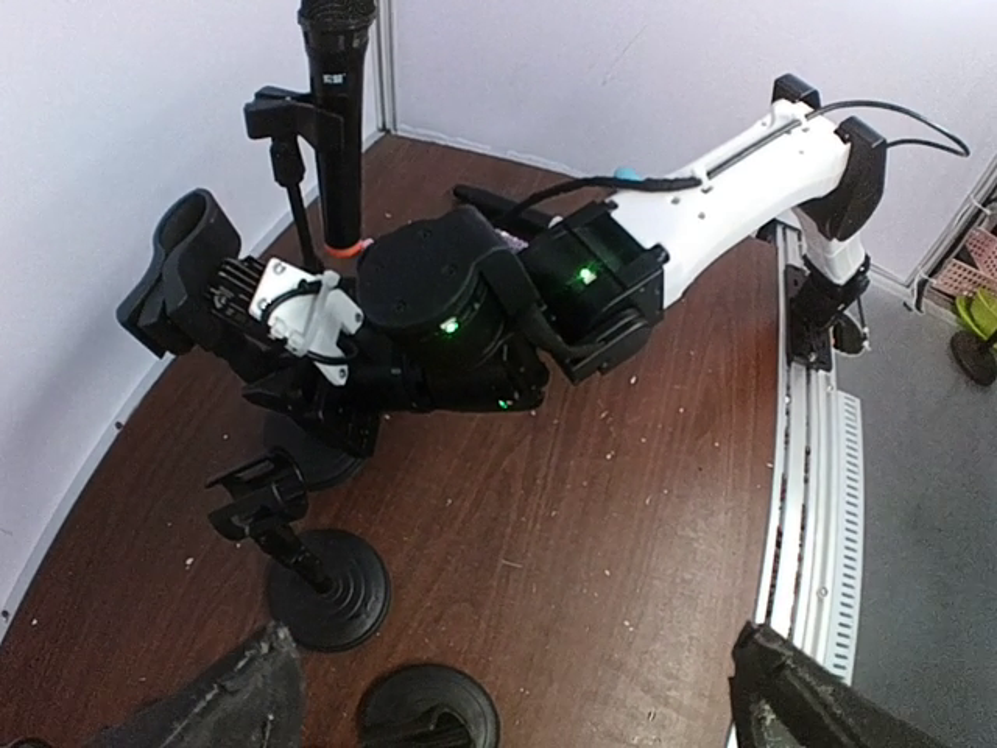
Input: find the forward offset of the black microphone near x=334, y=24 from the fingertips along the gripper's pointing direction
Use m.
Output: 0.246 meters.
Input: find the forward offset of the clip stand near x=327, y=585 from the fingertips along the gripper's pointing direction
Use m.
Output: 0.234 meters.
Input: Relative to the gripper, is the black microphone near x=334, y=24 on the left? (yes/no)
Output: Yes.
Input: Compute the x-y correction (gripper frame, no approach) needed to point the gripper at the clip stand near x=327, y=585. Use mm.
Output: Left by 159 millimeters and down by 227 millimeters.
